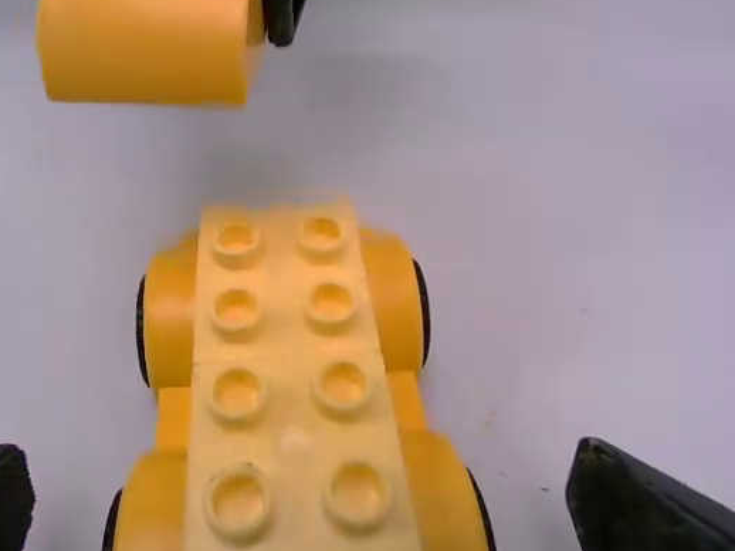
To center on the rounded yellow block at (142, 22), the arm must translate left.
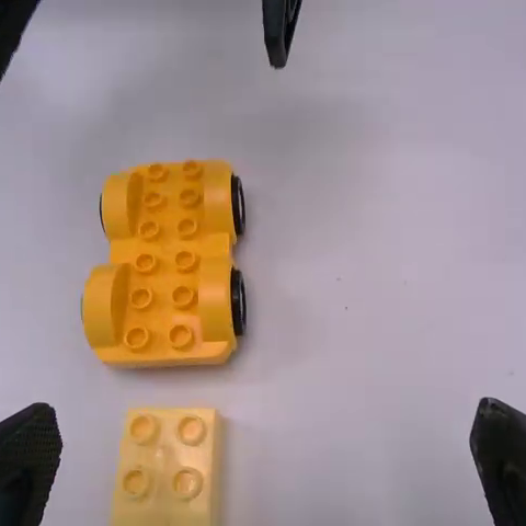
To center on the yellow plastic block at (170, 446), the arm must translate left.
